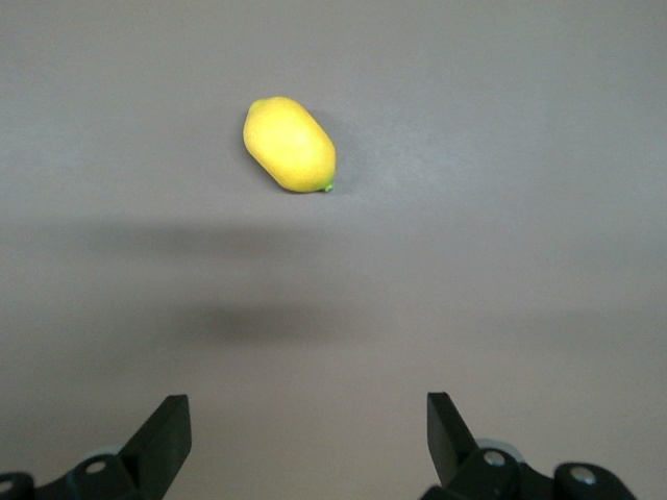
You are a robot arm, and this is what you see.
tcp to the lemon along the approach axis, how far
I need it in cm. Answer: 17 centimetres
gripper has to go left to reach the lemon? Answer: yes
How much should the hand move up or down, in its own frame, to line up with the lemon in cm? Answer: up by 13 centimetres
